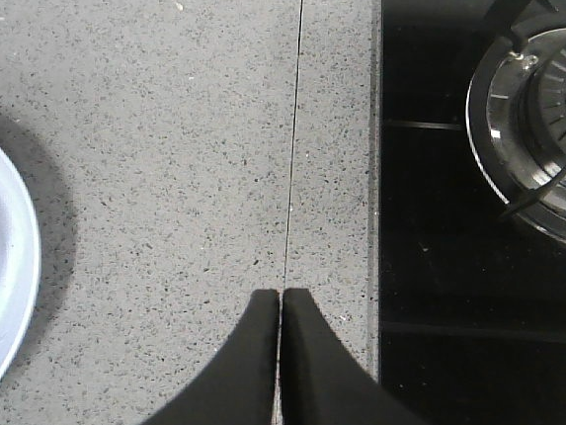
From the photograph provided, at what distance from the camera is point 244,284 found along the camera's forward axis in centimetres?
30.9

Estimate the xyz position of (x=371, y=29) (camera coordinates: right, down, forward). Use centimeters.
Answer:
(6.7, -13.9, 36.9)

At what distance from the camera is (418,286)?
311 millimetres

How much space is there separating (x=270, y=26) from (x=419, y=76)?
117 millimetres

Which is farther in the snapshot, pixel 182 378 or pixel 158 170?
pixel 158 170

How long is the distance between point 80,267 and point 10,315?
0.150 feet

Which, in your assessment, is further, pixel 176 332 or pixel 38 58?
pixel 38 58

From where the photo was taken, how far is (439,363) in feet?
0.976

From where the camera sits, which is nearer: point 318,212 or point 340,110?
point 318,212

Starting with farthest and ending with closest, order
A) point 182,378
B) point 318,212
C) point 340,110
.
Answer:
point 340,110 → point 318,212 → point 182,378

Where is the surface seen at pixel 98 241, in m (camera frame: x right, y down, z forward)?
(-0.117, 0.019, 0.313)

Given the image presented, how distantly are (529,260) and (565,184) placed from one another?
0.053 metres

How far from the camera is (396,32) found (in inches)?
14.48

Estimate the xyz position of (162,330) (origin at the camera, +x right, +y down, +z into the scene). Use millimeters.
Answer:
(-73, 71, 299)

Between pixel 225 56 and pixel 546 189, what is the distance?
233 millimetres

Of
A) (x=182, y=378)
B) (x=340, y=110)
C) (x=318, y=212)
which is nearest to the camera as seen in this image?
(x=182, y=378)

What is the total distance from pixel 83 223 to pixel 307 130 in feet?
0.528

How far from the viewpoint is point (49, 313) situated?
0.981ft

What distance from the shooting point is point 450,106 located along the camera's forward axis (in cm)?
34.9

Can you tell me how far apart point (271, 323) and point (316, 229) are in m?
0.225

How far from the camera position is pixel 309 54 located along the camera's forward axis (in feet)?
1.181

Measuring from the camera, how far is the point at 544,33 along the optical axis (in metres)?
0.347

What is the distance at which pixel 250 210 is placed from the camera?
323 mm
